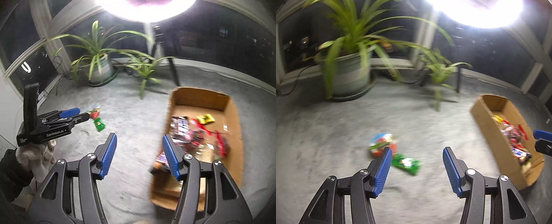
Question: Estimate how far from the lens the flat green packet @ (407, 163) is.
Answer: 18.0 cm

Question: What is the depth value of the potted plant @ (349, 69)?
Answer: 20.8 cm

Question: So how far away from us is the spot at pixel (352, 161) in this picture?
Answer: 16.8 cm

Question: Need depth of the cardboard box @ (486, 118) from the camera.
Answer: 24.0 cm

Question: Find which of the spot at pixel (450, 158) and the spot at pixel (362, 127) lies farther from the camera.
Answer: The spot at pixel (362, 127)

